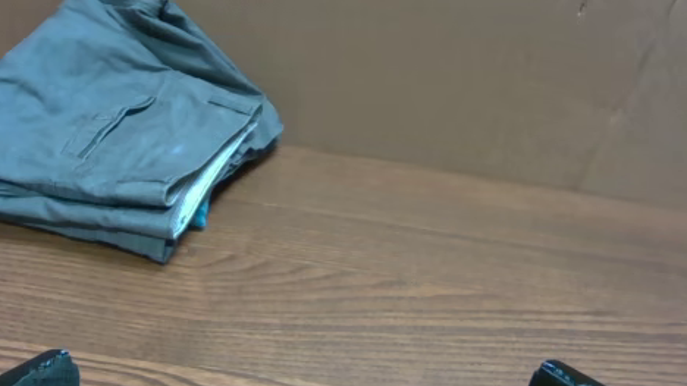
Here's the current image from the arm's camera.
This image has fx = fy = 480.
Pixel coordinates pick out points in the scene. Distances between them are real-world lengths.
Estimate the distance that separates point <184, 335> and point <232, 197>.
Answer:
19.0 cm.
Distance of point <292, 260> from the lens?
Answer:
40.4 cm.
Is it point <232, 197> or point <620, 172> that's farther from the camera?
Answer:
Point <620, 172>.
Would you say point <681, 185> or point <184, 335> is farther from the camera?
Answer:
Point <681, 185>.
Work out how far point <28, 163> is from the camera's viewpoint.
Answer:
35.1 cm.
